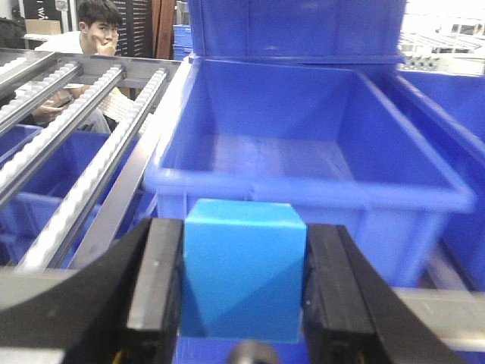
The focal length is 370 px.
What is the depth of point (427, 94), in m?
0.849
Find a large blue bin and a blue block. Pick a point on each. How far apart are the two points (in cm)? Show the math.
Large blue bin: at (303, 162), depth: about 74.2 cm
Blue block: at (242, 268), depth: about 10.3 cm
Gap across the image: about 14.2 cm
Depth gap = 74.2 - 10.3 = 63.9 cm
Distance = sqrt(gap across the image^2 + depth gap^2) = sqrt(14.2^2 + 63.9^2) = 65.5 cm
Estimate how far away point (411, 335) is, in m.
0.068
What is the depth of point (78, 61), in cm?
134.1
